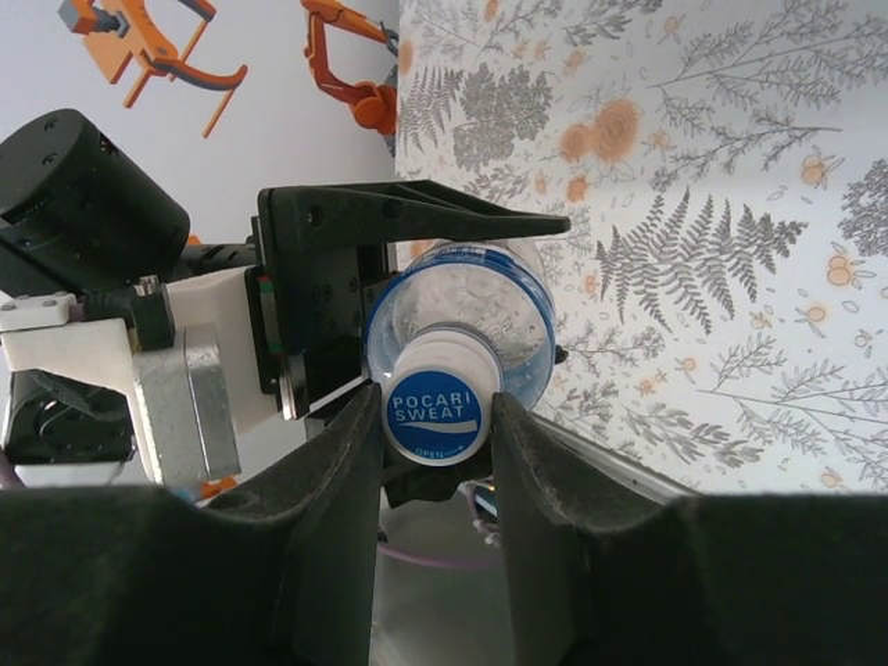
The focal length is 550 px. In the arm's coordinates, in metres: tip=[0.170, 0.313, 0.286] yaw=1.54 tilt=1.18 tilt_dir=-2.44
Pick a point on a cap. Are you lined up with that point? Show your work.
Cap: at (433, 414)
Where the gripper would land, going straight down: (440, 400)
Offset right in the picture ≈ 0.009 m
Offset up in the picture ≈ -0.001 m
Picture right, in the arm's axes = (cos(yaw), sin(yaw)) = (cos(1.54), sin(1.54)) = (0.031, 1.000)
Picture up, in the arm's axes = (-sin(yaw), cos(yaw)) = (-1.000, 0.031)
Move = offset right × picture right + offset up × picture up = 0.009 × (0.031, 1.000) + (-0.001) × (-1.000, 0.031) = (0.001, 0.009) m
New position = tip + move = (0.170, 0.313) + (0.001, 0.009) = (0.171, 0.322) m
Length of the move = √(0.001² + 0.009²) = 0.009 m
Lined up (within 0.02 m)? 0.009 < 0.02, so yes
